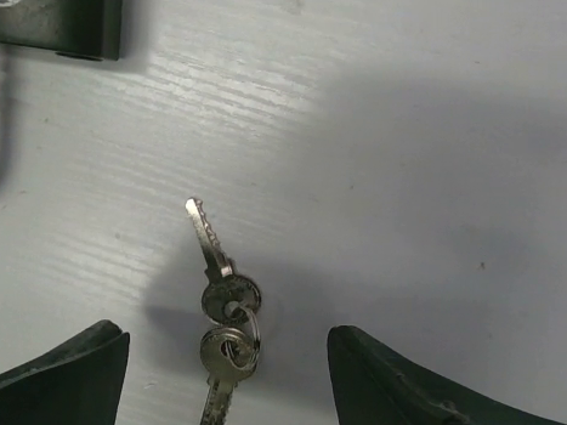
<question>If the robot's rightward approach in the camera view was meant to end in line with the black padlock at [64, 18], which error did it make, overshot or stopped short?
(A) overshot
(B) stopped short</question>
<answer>(A) overshot</answer>
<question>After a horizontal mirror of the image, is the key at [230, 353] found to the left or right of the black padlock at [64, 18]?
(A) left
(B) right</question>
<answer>(A) left</answer>
